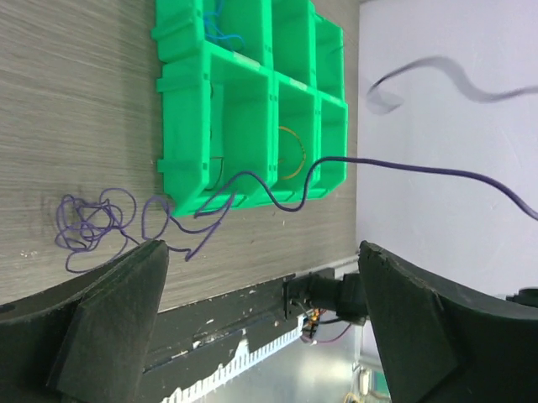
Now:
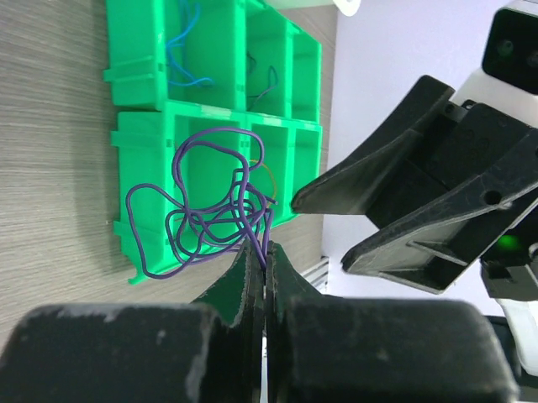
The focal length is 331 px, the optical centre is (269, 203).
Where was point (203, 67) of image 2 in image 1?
[235, 35]
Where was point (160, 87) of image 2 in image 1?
[199, 30]
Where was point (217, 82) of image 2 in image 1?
[247, 45]
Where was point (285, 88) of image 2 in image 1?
[309, 60]
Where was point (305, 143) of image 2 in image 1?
[332, 119]
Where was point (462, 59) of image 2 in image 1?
[486, 42]
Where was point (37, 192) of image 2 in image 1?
[96, 122]
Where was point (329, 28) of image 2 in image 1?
[351, 29]
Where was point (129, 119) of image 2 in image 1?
[171, 67]
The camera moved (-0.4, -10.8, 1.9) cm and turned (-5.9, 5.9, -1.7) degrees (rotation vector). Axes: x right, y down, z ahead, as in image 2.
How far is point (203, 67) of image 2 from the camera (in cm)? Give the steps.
Same point in image 1: (235, 35)
Lens distortion: small
Without the rotation = (235, 35) rotated by (5.9, -5.9, 1.7) degrees = (203, -15)
Disparity in y = -15 − 67 = -82 px
Pixels from centre = -15 − 203 = -218 px
Depth = (focal length × move down − pixels from centre × move ahead) ÷ disparity = (331 × (-10.8) − (-218) × 1.9) ÷ (-82) = (-3574.8 − (-414.2)) ÷ (-82) = -3160.6 ÷ (-82) = 38.5 cm
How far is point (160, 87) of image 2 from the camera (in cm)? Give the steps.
Same point in image 1: (199, 30)
Lens distortion: small
Without the rotation = (199, 30) rotated by (5.9, -5.9, 1.7) degrees = (163, -25)
Disparity in y = -25 − 87 = -112 px
Pixels from centre = -25 − 203 = -228 px
Depth = (focal length × move down − pixels from centre × move ahead) ÷ disparity = (331 × (-10.8) − (-228) × 1.9) ÷ (-112) = (-3574.8 − (-433.2)) ÷ (-112) = -3141.6 ÷ (-112) = 28.1 cm
